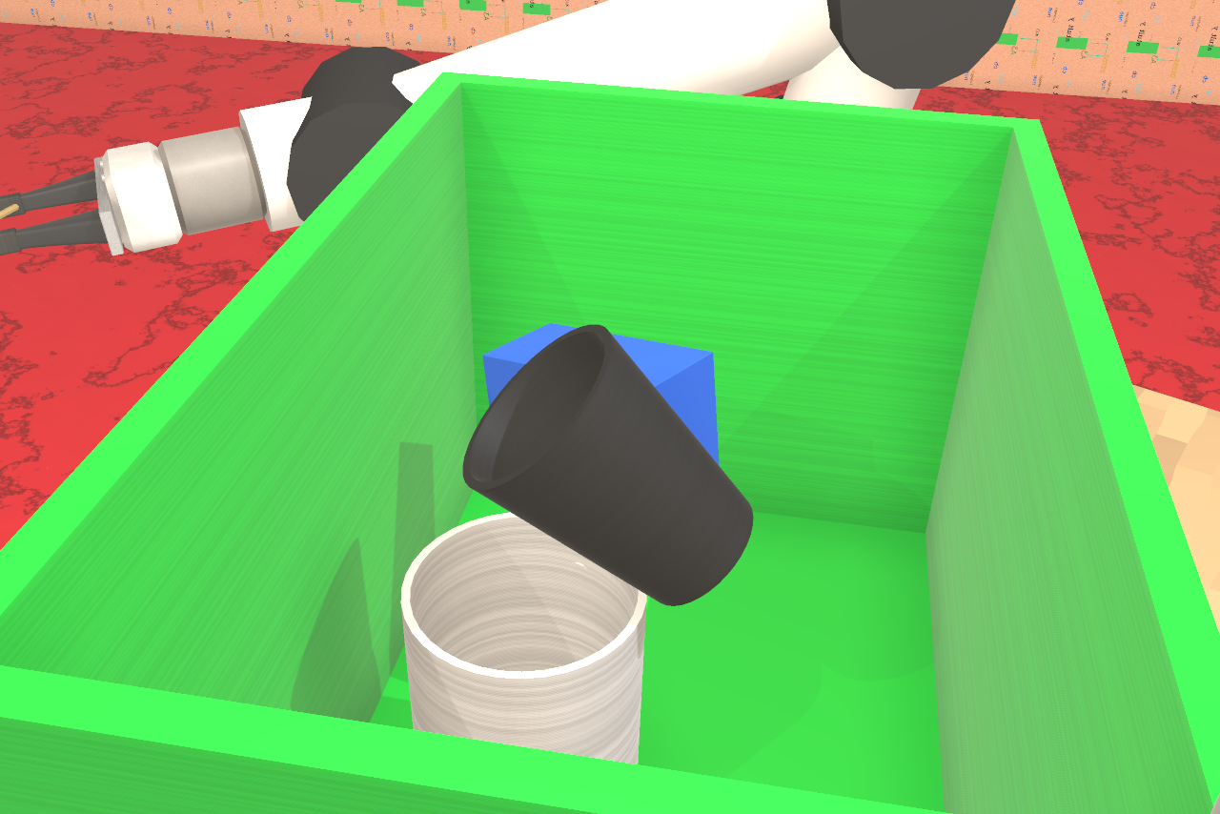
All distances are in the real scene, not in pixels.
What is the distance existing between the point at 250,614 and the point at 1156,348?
7.780 ft

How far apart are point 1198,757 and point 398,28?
3.94 metres

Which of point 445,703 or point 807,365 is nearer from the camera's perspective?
point 445,703

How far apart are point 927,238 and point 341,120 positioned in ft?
1.06

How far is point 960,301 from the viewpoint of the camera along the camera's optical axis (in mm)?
545

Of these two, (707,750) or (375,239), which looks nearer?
(375,239)

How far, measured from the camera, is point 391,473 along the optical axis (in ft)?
1.62

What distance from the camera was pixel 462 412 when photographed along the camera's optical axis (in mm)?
599

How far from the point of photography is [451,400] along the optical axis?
0.57 meters

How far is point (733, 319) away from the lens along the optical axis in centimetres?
57.0

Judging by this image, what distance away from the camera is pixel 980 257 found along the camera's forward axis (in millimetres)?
532

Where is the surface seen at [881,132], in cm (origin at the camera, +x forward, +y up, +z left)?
(51.0, 11.6, -11.5)

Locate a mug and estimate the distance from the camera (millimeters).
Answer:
(522, 624), 471 millimeters

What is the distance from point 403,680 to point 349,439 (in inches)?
5.39

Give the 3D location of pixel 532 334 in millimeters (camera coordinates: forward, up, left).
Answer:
(484, 29, 31)

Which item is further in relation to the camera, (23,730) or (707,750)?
(707,750)

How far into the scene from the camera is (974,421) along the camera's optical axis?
50.9 centimetres

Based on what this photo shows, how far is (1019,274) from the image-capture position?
1.472ft
